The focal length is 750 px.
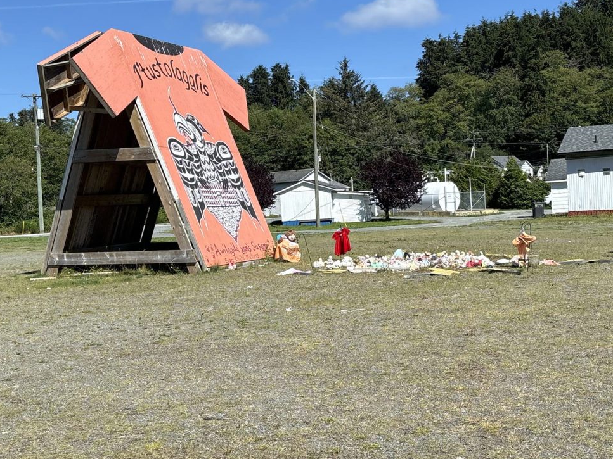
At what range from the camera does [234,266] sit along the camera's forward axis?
1620 centimetres

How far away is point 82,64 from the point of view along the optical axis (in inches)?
552

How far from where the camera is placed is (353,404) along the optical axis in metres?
5.32

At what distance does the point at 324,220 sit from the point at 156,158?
38361 mm

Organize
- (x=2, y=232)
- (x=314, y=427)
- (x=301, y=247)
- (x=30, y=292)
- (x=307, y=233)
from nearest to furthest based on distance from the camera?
(x=314, y=427) < (x=30, y=292) < (x=301, y=247) < (x=307, y=233) < (x=2, y=232)

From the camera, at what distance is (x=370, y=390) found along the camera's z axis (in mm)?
5699

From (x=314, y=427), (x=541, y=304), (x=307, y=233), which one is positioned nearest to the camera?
(x=314, y=427)

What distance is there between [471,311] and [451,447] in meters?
5.02

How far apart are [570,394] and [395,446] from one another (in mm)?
1639

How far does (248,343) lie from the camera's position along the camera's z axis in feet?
25.8

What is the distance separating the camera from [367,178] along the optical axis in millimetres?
55960

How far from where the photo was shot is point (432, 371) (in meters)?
6.20

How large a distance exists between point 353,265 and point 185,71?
676 cm

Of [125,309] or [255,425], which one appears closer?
[255,425]

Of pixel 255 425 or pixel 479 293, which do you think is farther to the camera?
pixel 479 293

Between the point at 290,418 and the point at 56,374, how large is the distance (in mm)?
2716

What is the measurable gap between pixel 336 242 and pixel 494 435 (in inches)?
518

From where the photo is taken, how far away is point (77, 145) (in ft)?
52.3

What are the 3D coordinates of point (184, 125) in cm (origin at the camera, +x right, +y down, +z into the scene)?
(-278, -239, 1701)

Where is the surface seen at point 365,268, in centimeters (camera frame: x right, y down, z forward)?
(114, 76, 1443)

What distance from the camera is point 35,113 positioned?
49.0 m

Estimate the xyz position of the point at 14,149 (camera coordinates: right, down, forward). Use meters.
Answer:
(-30.11, -8.23, 76.84)

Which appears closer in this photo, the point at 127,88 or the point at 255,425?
the point at 255,425
